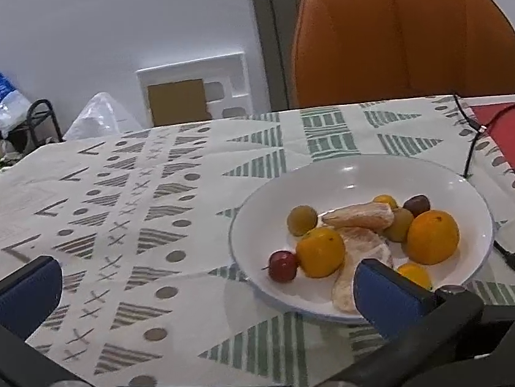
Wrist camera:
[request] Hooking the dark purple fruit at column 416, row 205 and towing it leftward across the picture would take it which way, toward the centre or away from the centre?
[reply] toward the centre
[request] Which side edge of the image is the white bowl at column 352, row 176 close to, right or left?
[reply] right
